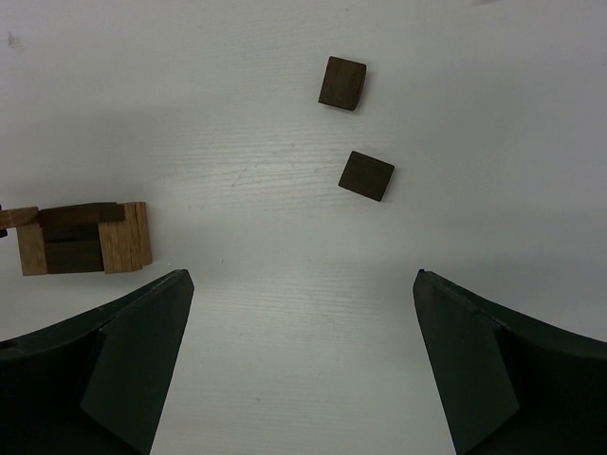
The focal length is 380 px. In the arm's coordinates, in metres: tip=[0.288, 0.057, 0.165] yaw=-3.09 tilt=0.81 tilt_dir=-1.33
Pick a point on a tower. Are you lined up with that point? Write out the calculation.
Tower: pixel (83, 237)
Where the gripper would land if lowered vertically: (343, 238)
Gap right in the image ~ -0.227 m
Gap up in the image ~ 0.003 m
Image right, in the arm's axes = (cos(yaw), sin(yaw)) = (cos(-3.09), sin(-3.09)) = (-0.999, -0.052)
Image up, in the arm's axes = (-sin(yaw), cos(yaw)) = (0.052, -0.999)
Move = gap right * image right + gap up * image up = -0.227 * (-0.999, -0.052) + 0.003 * (0.052, -0.999) = (0.227, 0.009) m
Goal = tip + move = (0.288, 0.057) + (0.227, 0.009) = (0.515, 0.066) m
Distance to move = sqrt(0.227**2 + 0.009**2) = 0.227 m
Lined up (within 0.02 m)? 0.227 >= 0.02, so no
